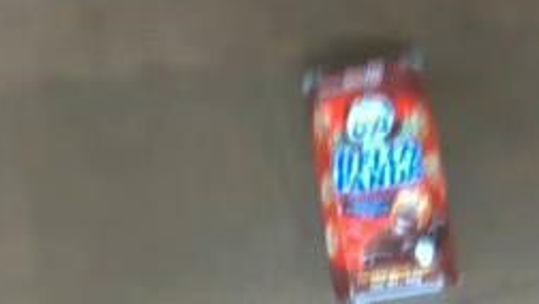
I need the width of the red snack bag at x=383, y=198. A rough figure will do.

Approximately 8 centimeters.

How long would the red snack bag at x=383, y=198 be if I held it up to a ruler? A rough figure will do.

My estimate is 15 centimeters.

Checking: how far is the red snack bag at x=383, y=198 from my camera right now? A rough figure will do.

It's roughly 42 centimeters from the lens.

